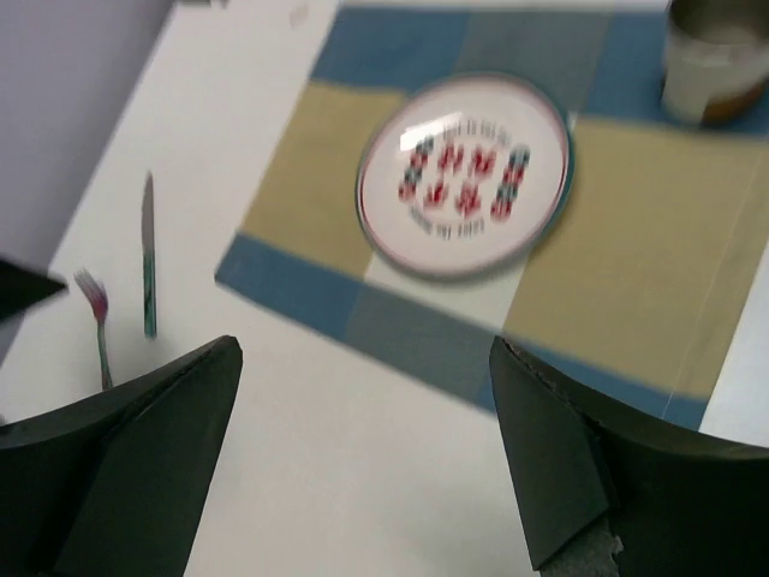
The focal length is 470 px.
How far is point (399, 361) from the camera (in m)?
0.418
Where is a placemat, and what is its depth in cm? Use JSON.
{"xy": [629, 297], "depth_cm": 35.2}
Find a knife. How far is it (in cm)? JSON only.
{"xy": [148, 204], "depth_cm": 62.9}
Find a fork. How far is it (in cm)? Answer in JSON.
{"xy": [94, 291], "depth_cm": 63.2}
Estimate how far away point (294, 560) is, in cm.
41.4
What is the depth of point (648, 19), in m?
0.400
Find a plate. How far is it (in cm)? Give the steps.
Pixel: (465, 173)
Opposite edges: (385, 256), (546, 96)
Span in pixels = √((546 − 385)² + (256 − 96)²) = 227 px
Physical span ≈ 20.0 cm
Distance from the camera = focal length × physical span ÷ span in pixels = 470 × 20.0 ÷ 227 = 41.4 cm
